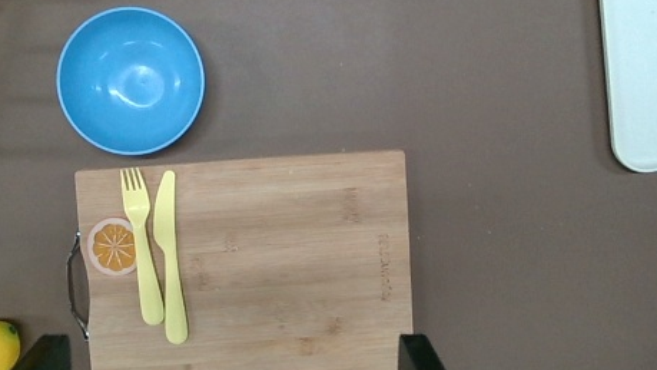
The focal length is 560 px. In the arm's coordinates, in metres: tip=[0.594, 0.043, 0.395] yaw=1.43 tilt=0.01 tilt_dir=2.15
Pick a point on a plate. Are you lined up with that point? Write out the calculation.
Plate: at (130, 79)
Going straight down, the gripper lands at: (257, 167)
Error right in the picture: about -0.124 m
Error up in the picture: about 0.091 m
Picture right, in the arm's axes = (cos(yaw), sin(yaw)) = (cos(1.43), sin(1.43)) = (0.140, 0.990)
Picture up, in the arm's axes = (-sin(yaw), cos(yaw)) = (-0.990, 0.140)
Move = error right * picture right + error up * picture up = -0.124 * (0.140, 0.990) + 0.091 * (-0.990, 0.140) = (-0.107, -0.110) m
New position = tip + move = (0.594, 0.043) + (-0.107, -0.110) = (0.487, -0.067) m
Distance to move = sqrt((-0.107)^2 + (-0.110)^2) = 0.153 m
Lined up (within 0.02 m)? 0.153 >= 0.02, so no
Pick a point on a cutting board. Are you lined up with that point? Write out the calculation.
Cutting board: at (292, 244)
Going straight down, the gripper lands at: (257, 167)
Error right in the picture: about 0.033 m
Error up in the picture: about -0.077 m
Picture right, in the arm's axes = (cos(yaw), sin(yaw)) = (cos(1.43), sin(1.43)) = (0.140, 0.990)
Picture up, in the arm's axes = (-sin(yaw), cos(yaw)) = (-0.990, 0.140)
Move = error right * picture right + error up * picture up = 0.033 * (0.140, 0.990) + (-0.077) * (-0.990, 0.140) = (0.081, 0.022) m
New position = tip + move = (0.594, 0.043) + (0.081, 0.022) = (0.675, 0.065) m
Distance to move = sqrt(0.081^2 + 0.022^2) = 0.084 m
Lined up (within 0.02 m)? 0.084 >= 0.02, so no
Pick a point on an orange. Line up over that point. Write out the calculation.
Orange: at (112, 245)
Going straight down, the gripper lands at: (257, 167)
Error right in the picture: about -0.147 m
Error up in the picture: about -0.073 m
Picture right, in the arm's axes = (cos(yaw), sin(yaw)) = (cos(1.43), sin(1.43)) = (0.140, 0.990)
Picture up, in the arm's axes = (-sin(yaw), cos(yaw)) = (-0.990, 0.140)
Move = error right * picture right + error up * picture up = -0.147 * (0.140, 0.990) + (-0.073) * (-0.990, 0.140) = (0.052, -0.156) m
New position = tip + move = (0.594, 0.043) + (0.052, -0.156) = (0.646, -0.113) m
Distance to move = sqrt(0.052^2 + (-0.156)^2) = 0.164 m
Lined up already (within 0.02 m)? 0.164 >= 0.02, so no
